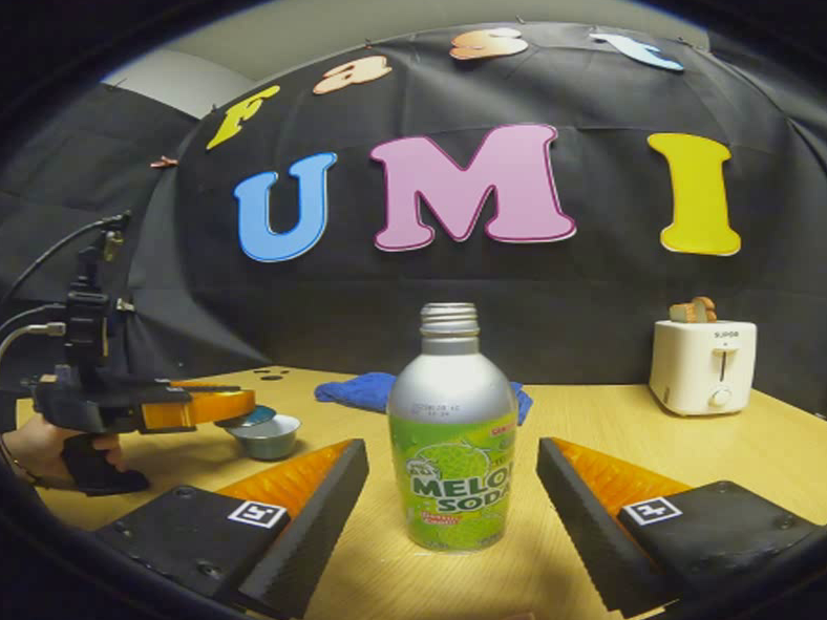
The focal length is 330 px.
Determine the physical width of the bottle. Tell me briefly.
Close to 0.061 m.
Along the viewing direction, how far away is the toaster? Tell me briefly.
Around 0.293 m.
